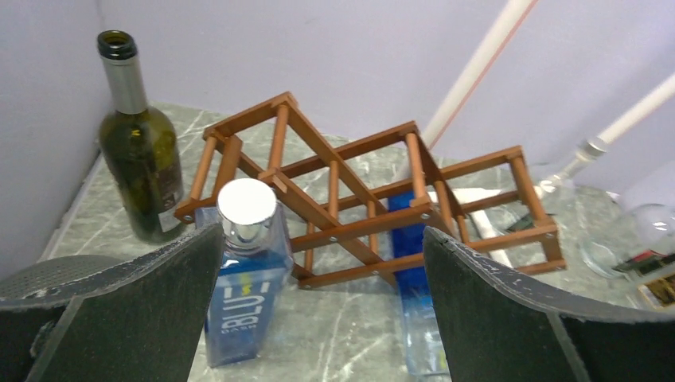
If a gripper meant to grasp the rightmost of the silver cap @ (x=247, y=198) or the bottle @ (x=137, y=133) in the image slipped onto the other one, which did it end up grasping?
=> the bottle
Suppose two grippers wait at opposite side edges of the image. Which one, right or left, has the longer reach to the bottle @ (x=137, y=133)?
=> right
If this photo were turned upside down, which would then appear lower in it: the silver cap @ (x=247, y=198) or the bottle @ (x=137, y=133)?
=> the bottle
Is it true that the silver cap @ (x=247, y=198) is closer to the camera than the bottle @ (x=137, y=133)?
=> yes
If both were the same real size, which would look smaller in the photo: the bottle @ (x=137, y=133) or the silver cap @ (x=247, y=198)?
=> the bottle
